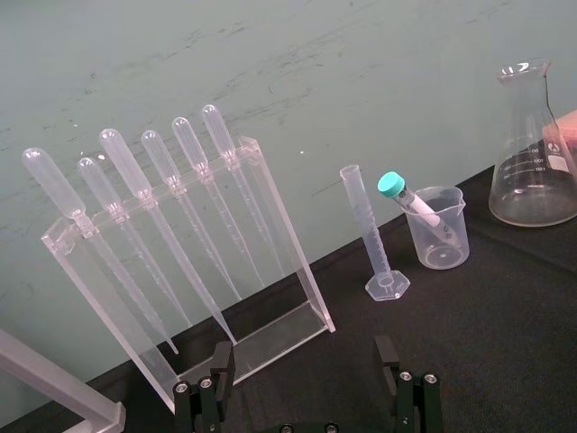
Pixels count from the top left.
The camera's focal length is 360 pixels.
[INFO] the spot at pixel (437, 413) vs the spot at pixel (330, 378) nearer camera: the spot at pixel (437, 413)
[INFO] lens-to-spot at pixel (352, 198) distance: 0.290 m
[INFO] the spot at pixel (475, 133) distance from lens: 0.735 m
